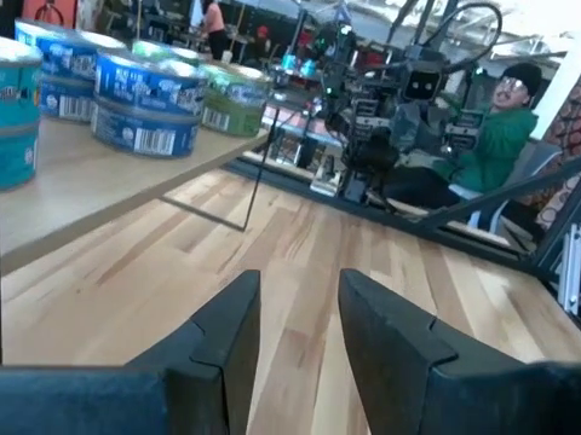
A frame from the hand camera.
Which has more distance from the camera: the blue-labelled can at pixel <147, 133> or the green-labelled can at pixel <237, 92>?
the green-labelled can
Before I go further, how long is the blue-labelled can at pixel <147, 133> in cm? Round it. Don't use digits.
eight centimetres
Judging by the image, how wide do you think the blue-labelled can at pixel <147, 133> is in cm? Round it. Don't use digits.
three centimetres
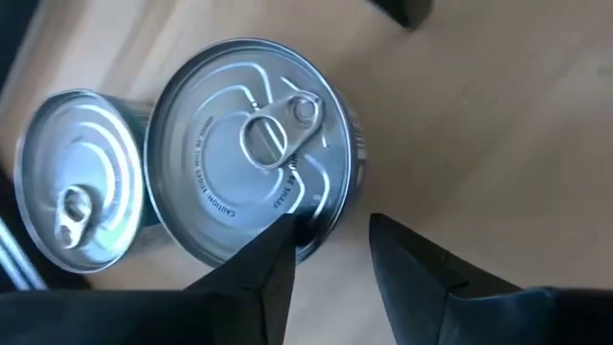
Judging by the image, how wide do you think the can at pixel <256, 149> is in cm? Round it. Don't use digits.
eight centimetres
